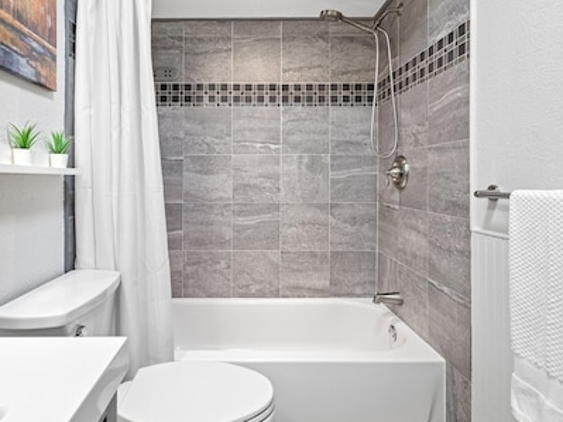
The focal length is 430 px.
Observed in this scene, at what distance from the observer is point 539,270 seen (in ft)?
3.97

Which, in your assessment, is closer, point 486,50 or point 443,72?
point 486,50

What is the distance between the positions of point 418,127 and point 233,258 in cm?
133

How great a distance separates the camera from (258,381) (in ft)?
4.95

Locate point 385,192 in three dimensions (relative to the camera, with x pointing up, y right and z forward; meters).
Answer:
(0.12, 0.62, 2.68)

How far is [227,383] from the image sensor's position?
1490mm

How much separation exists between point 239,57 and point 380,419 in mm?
2113

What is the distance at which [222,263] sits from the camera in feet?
9.00

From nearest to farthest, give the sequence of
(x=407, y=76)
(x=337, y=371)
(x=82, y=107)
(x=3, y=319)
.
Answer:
(x=3, y=319)
(x=82, y=107)
(x=337, y=371)
(x=407, y=76)

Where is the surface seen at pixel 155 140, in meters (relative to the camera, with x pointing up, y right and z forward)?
(0.29, -0.51, 1.71)

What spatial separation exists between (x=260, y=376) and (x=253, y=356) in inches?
15.5

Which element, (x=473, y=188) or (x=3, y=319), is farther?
(x=473, y=188)

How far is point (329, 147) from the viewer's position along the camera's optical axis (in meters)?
2.77

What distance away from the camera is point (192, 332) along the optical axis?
105 inches

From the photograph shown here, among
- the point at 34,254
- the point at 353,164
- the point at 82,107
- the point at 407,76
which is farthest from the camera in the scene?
the point at 353,164

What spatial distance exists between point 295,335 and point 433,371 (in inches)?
36.7

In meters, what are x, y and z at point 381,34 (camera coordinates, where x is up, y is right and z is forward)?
(1.10, 0.62, 2.71)

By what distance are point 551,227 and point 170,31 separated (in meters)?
2.34

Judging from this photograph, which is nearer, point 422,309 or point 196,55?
point 422,309

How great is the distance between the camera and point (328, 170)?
2.78 metres

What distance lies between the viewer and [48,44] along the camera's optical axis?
4.68 ft

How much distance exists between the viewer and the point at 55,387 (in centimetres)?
55

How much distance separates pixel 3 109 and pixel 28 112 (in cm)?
16
